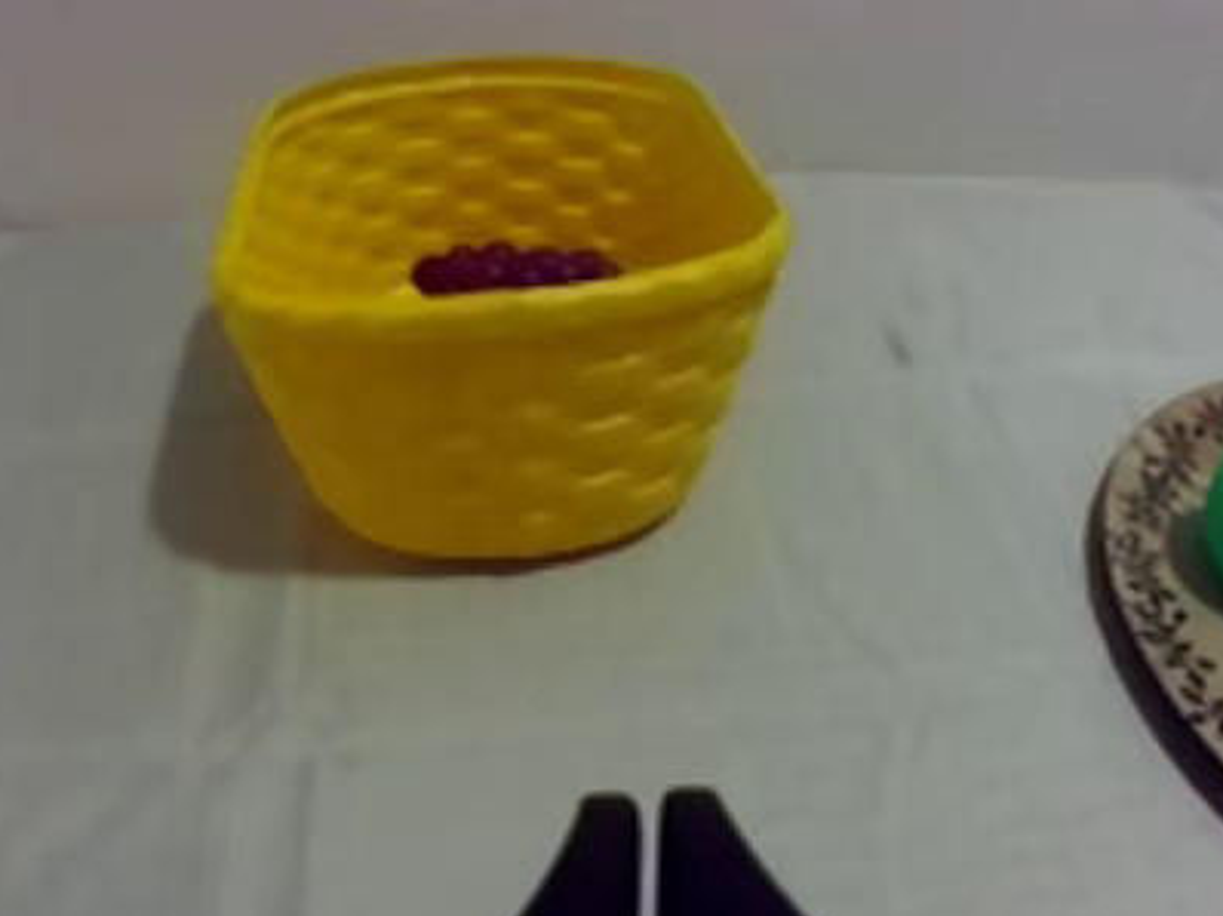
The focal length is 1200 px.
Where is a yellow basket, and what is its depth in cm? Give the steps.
Pixel: (499, 416)
Endpoints: (219, 307), (760, 307)
Span in pixels = 760 - 219 = 541 px
True span ≈ 17.2 cm
Depth = focal length × true span / span in pixels = 1200 × 17.2 / 541 = 38.2 cm
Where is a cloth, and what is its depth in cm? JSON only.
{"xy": [127, 763], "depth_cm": 35.6}
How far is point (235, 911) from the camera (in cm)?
31.7
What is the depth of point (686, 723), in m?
0.373
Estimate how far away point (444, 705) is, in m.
0.377
